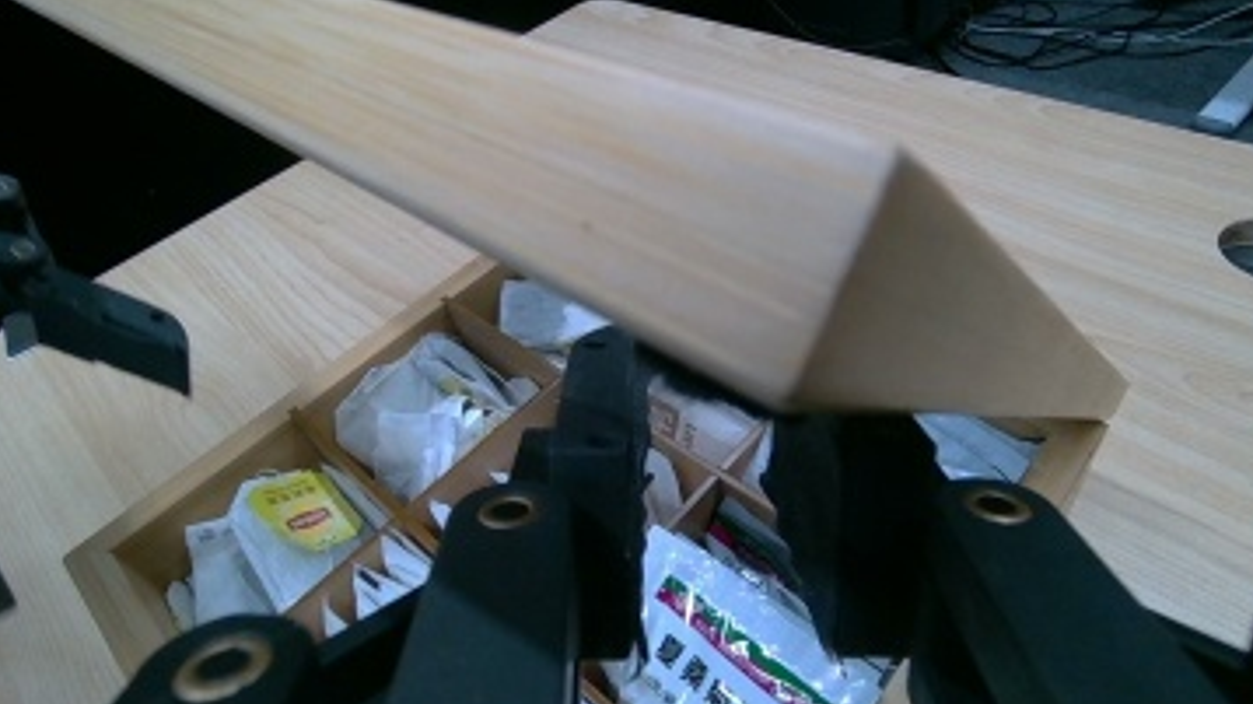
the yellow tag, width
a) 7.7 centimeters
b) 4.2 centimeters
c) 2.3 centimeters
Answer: c) 2.3 centimeters
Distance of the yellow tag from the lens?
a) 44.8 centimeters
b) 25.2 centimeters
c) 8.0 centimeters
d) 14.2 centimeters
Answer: b) 25.2 centimeters
